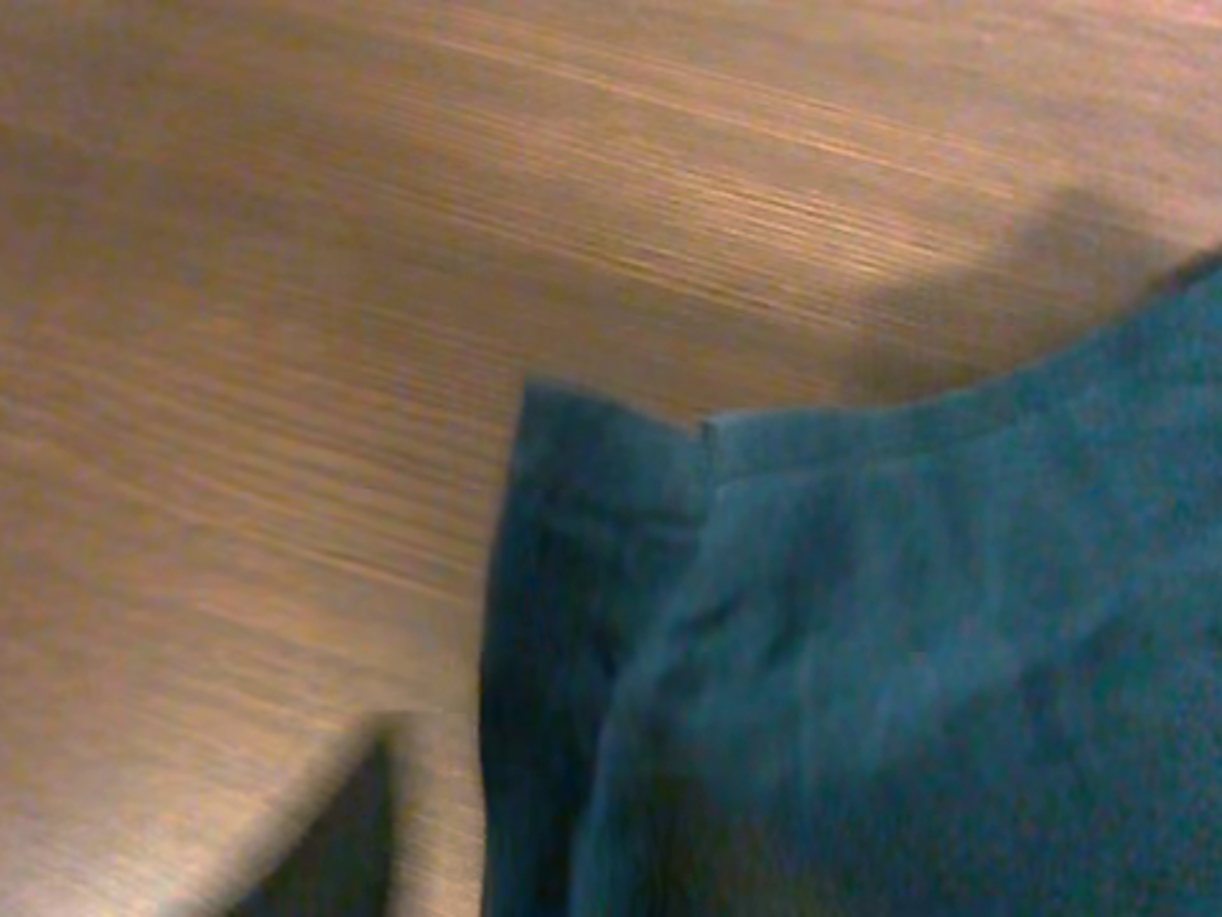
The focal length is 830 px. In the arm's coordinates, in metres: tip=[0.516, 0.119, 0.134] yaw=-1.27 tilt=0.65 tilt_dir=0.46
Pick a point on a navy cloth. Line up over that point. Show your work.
Navy cloth: at (912, 663)
Going straight down, the gripper lands at: (582, 675)
Gap right in the image ≈ 0.087 m
Gap up in the image ≈ 0.004 m
Image right, in the arm's axes = (cos(yaw), sin(yaw)) = (cos(-1.27), sin(-1.27)) = (0.296, -0.955)
Image up, in the arm's axes = (-sin(yaw), cos(yaw)) = (0.955, 0.296)
Move = gap right * image right + gap up * image up = 0.087 * (0.296, -0.955) + 0.004 * (0.955, 0.296) = (0.030, -0.082) m
Target = tip + move = (0.516, 0.119) + (0.030, -0.082) = (0.546, 0.037) m
Length of the move = sqrt(0.030^2 + (-0.082)^2) = 0.087 m
Lined up already (within 0.02 m)? 0.087 >= 0.02, so no
